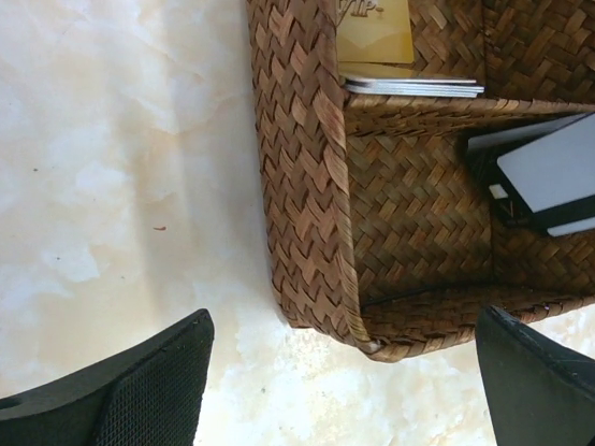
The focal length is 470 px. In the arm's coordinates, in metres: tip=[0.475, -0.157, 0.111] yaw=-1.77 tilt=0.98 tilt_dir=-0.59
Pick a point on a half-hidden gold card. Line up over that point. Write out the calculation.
Half-hidden gold card: at (375, 29)
Spot straight below the gripper: (259, 298)
Gap right in the picture ≈ 0.059 m
Gap up in the picture ≈ 0.141 m
Picture right, in the arm's axes = (cos(yaw), sin(yaw)) = (cos(-1.77), sin(-1.77)) = (-0.198, -0.980)
Picture up, in the arm's axes = (-sin(yaw), cos(yaw)) = (0.980, -0.198)
Move = gap right × picture right + gap up × picture up = 0.059 × (-0.198, -0.980) + 0.141 × (0.980, -0.198) = (0.126, -0.086) m
Target = tip + move = (0.475, -0.157) + (0.126, -0.086) = (0.601, -0.243) m
Distance to move = √(0.126² + (-0.086)²) = 0.153 m
Lined up before the move (within 0.02 m)? 0.153 ≥ 0.02, so no
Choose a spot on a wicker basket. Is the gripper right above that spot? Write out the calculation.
Wicker basket: at (394, 253)
Spot straight below the gripper: (259, 298)
Gap right in the picture ≈ 0.078 m
Gap up in the picture ≈ 0.023 m
Picture right, in the arm's axes = (cos(yaw), sin(yaw)) = (cos(-1.77), sin(-1.77)) = (-0.198, -0.980)
Picture up, in the arm's axes = (-sin(yaw), cos(yaw)) = (0.980, -0.198)
Move = gap right × picture right + gap up × picture up = 0.078 × (-0.198, -0.980) + 0.023 × (0.980, -0.198) = (0.007, -0.081) m
Target = tip + move = (0.475, -0.157) + (0.007, -0.081) = (0.482, -0.238) m
Distance to move = √(0.007² + (-0.081)²) = 0.081 m
Lined up (within 0.02 m)? 0.081 ≥ 0.02, so no
